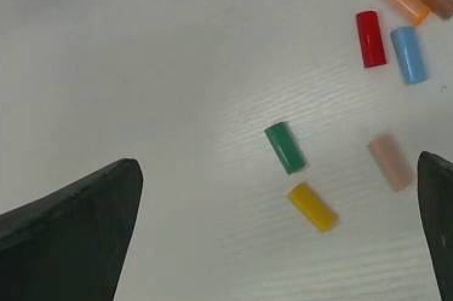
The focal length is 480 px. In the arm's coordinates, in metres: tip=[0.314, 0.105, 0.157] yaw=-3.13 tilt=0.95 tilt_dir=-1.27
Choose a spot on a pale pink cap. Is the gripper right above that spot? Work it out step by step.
Pale pink cap: at (389, 161)
Where the gripper would land: (372, 143)
Gap right in the image: about 0.009 m
Gap up in the image: about -0.010 m
Image right, in the arm's axes = (cos(yaw), sin(yaw)) = (cos(-3.13), sin(-3.13)) = (-1.000, -0.012)
Image up, in the arm's axes = (-sin(yaw), cos(yaw)) = (0.012, -1.000)
Move = gap right * image right + gap up * image up = 0.009 * (-1.000, -0.012) + (-0.010) * (0.012, -1.000) = (-0.009, 0.010) m
New position = tip + move = (0.314, 0.105) + (-0.009, 0.010) = (0.305, 0.115) m
Distance to move = sqrt((-0.009)^2 + 0.010^2) = 0.013 m
Lined up (within 0.02 m)? 0.013 < 0.02, so yes
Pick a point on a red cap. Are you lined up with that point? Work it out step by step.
Red cap: at (371, 38)
Where the gripper would land: (372, 143)
Gap right in the image: about 0.002 m
Gap up in the image: about 0.058 m
Image right, in the arm's axes = (cos(yaw), sin(yaw)) = (cos(-3.13), sin(-3.13)) = (-1.000, -0.012)
Image up, in the arm's axes = (-sin(yaw), cos(yaw)) = (0.012, -1.000)
Move = gap right * image right + gap up * image up = 0.002 * (-1.000, -0.012) + 0.058 * (0.012, -1.000) = (-0.001, -0.058) m
New position = tip + move = (0.314, 0.105) + (-0.001, -0.058) = (0.313, 0.047) m
Distance to move = sqrt((-0.001)^2 + (-0.058)^2) = 0.058 m
Lined up (within 0.02 m)? 0.058 >= 0.02, so no
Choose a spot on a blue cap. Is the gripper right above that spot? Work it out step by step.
Blue cap: at (410, 55)
Where the gripper would land: (372, 143)
Gap right in the image: about 0.023 m
Gap up in the image: about 0.048 m
Image right, in the arm's axes = (cos(yaw), sin(yaw)) = (cos(-3.13), sin(-3.13)) = (-1.000, -0.012)
Image up, in the arm's axes = (-sin(yaw), cos(yaw)) = (0.012, -1.000)
Move = gap right * image right + gap up * image up = 0.023 * (-1.000, -0.012) + 0.048 * (0.012, -1.000) = (-0.022, -0.048) m
New position = tip + move = (0.314, 0.105) + (-0.022, -0.048) = (0.292, 0.057) m
Distance to move = sqrt((-0.022)^2 + (-0.048)^2) = 0.053 m
Lined up (within 0.02 m)? 0.053 >= 0.02, so no
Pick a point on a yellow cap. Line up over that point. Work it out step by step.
Yellow cap: at (313, 207)
Where the gripper would land: (372, 143)
Gap right in the image: about -0.036 m
Gap up in the image: about -0.038 m
Image right, in the arm's axes = (cos(yaw), sin(yaw)) = (cos(-3.13), sin(-3.13)) = (-1.000, -0.012)
Image up, in the arm's axes = (-sin(yaw), cos(yaw)) = (0.012, -1.000)
Move = gap right * image right + gap up * image up = -0.036 * (-1.000, -0.012) + (-0.038) * (0.012, -1.000) = (0.036, 0.038) m
New position = tip + move = (0.314, 0.105) + (0.036, 0.038) = (0.350, 0.143) m
Distance to move = sqrt(0.036^2 + 0.038^2) = 0.052 m
Lined up before moving (within 0.02 m)? 0.052 >= 0.02, so no
